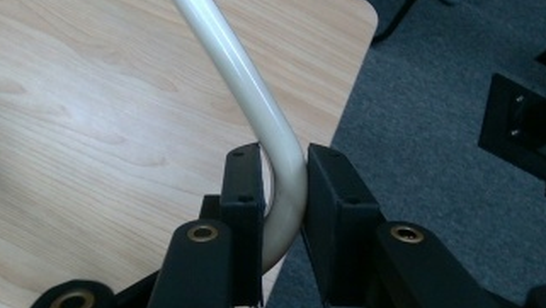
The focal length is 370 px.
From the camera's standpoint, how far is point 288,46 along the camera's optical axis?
1.095ft

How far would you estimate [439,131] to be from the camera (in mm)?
1134

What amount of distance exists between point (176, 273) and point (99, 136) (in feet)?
0.756

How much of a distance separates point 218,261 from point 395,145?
107.4 centimetres

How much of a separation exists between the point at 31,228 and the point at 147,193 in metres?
0.075

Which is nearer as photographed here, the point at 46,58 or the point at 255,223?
the point at 255,223

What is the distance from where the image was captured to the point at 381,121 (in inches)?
43.17

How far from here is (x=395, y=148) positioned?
1072 millimetres

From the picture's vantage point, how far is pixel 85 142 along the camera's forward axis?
25.5 cm

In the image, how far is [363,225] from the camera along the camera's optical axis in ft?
0.250

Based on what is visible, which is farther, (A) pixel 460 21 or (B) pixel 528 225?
(A) pixel 460 21

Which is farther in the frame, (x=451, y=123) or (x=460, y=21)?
(x=460, y=21)

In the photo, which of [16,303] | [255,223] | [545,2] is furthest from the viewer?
[545,2]

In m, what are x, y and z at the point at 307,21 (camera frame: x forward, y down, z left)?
(0.352, -0.124, -0.031)

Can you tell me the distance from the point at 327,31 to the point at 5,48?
10.65 inches

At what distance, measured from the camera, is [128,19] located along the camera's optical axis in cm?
30.5

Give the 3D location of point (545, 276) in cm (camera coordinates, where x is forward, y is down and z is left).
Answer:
(103.4, 32.9, -72.6)

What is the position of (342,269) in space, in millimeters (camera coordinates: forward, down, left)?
(79, 24, -15)

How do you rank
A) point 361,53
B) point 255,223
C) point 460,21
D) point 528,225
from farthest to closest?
1. point 460,21
2. point 528,225
3. point 361,53
4. point 255,223

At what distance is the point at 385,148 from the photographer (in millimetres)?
1064

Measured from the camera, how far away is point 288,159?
0.095m

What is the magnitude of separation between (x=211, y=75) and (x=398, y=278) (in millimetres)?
265
